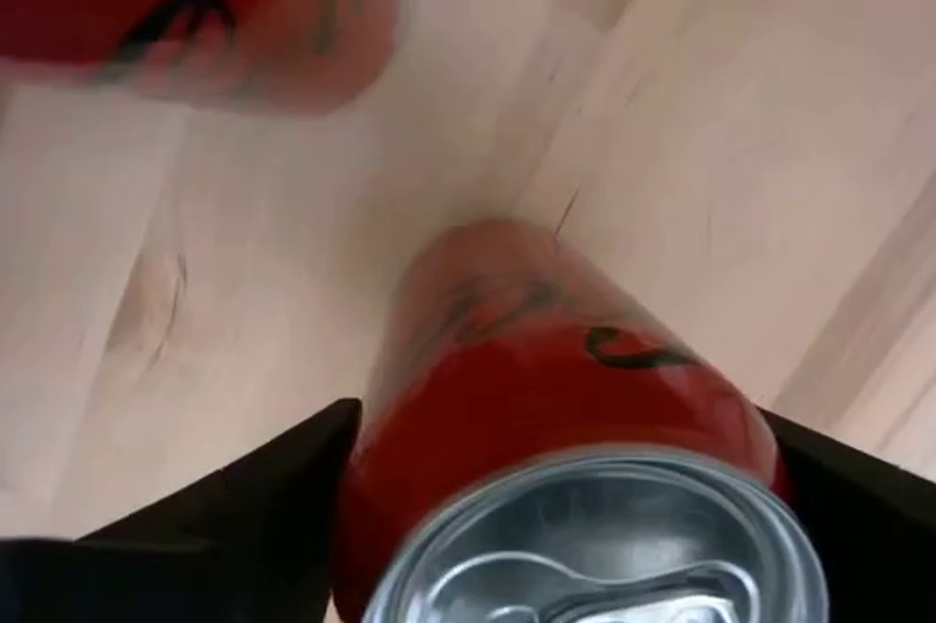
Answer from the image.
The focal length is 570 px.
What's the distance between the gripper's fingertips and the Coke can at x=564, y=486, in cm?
4 cm away.
